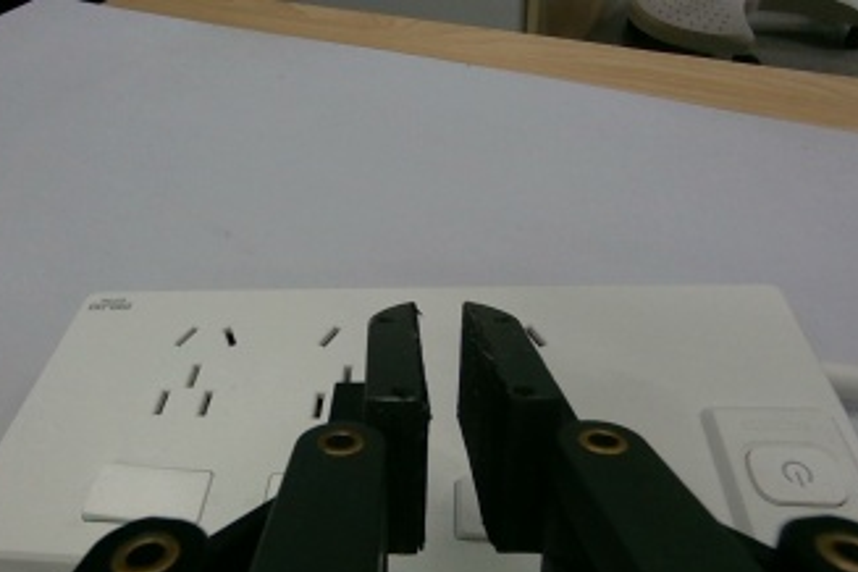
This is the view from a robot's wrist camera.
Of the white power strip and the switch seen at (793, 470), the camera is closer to the switch.
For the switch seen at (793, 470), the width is 18mm.
